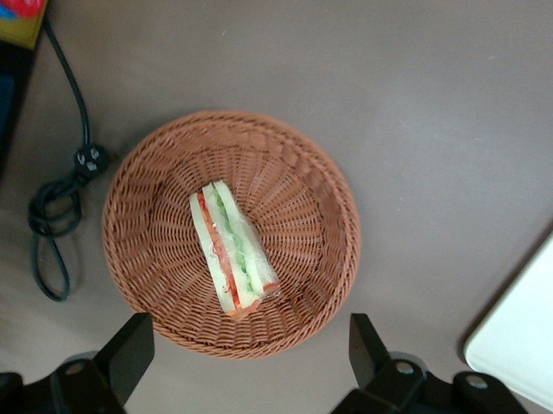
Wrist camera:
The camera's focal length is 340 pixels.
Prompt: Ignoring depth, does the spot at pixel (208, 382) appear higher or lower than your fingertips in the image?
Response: Lower

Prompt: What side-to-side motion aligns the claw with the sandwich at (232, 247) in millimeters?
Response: Left: 34 millimetres

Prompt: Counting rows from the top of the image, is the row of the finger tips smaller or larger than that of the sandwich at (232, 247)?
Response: Larger

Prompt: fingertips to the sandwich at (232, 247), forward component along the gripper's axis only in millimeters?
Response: 177 millimetres

